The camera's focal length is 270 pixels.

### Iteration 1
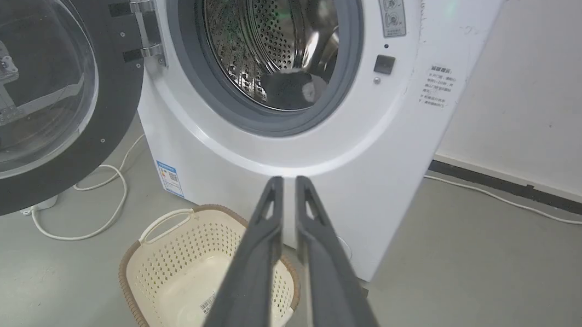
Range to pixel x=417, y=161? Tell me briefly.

Somewhere near 15.1 inches.

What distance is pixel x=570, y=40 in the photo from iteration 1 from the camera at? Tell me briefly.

That's 25.0 inches.


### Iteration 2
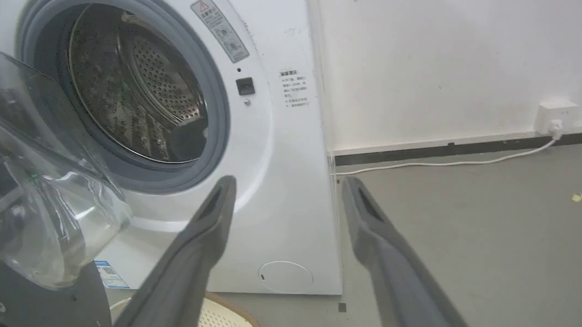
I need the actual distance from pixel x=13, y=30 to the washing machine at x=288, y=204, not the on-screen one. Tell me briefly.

That's roughly 18.7 inches.

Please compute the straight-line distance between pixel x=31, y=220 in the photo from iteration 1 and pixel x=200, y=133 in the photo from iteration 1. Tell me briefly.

About 23.0 inches.

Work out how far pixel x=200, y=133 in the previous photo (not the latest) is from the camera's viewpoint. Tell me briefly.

The camera is 22.6 inches from pixel x=200, y=133 in the previous photo (not the latest).

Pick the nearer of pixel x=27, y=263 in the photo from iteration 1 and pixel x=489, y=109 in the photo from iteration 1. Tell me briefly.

The nearer one is pixel x=27, y=263 in the photo from iteration 1.

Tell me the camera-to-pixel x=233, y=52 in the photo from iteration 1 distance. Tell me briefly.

Its depth is about 23.9 inches.

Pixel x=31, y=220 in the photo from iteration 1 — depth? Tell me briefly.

27.2 inches, roughly.

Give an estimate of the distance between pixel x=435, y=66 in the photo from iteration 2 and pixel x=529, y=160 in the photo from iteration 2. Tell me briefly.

About 17.0 inches apart.

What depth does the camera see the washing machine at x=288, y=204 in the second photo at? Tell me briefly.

Somewhere near 17.1 inches.

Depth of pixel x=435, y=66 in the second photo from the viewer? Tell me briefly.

31.8 inches, roughly.

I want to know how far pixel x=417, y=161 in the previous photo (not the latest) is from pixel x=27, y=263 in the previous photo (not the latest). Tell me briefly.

The distance is about 34.6 inches.

